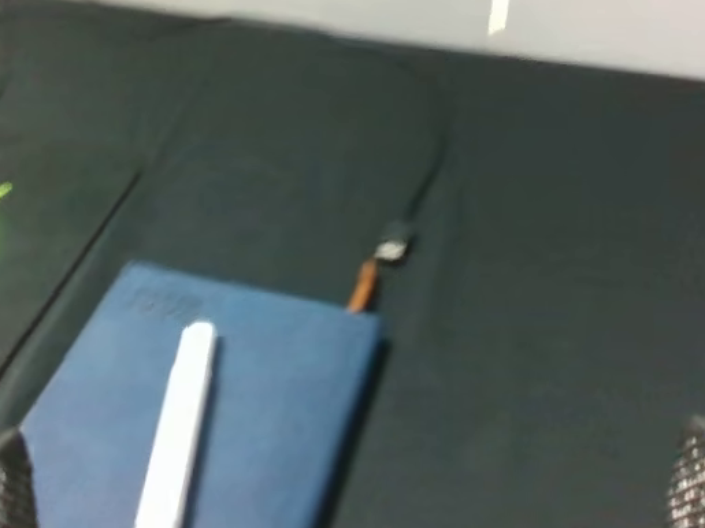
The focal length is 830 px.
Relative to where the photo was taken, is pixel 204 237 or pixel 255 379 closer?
pixel 255 379

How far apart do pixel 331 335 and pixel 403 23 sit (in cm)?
32.1

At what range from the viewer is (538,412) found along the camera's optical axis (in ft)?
1.423

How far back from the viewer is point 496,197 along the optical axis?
0.544 metres

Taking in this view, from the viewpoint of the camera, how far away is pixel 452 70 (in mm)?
643

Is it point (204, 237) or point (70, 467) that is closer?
point (70, 467)

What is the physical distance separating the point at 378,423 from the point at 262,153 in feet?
0.764

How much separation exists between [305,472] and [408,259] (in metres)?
0.165

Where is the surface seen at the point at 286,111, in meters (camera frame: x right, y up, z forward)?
(-0.049, 0.113, 0.616)

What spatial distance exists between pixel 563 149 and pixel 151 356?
0.310 metres

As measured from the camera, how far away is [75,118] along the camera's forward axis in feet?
2.031

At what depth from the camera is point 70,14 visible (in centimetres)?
71.7

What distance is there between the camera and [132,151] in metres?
0.590

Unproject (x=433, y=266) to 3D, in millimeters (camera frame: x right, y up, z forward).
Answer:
(49, -1, 505)

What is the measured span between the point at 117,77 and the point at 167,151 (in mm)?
106

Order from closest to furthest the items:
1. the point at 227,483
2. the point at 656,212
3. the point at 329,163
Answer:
the point at 227,483
the point at 656,212
the point at 329,163

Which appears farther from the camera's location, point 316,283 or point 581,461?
point 316,283

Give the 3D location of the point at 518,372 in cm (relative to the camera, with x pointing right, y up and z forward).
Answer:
(8.9, -5.8, 45.1)

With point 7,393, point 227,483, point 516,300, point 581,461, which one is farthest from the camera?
point 516,300

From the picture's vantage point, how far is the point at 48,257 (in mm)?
520

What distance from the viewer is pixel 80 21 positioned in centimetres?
70.8

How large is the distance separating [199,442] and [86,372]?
78 millimetres

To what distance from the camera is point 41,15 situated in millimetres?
717
